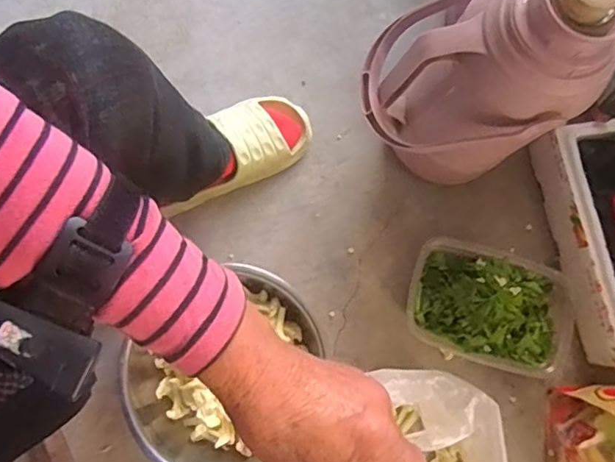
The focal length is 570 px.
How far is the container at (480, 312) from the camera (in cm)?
74.6
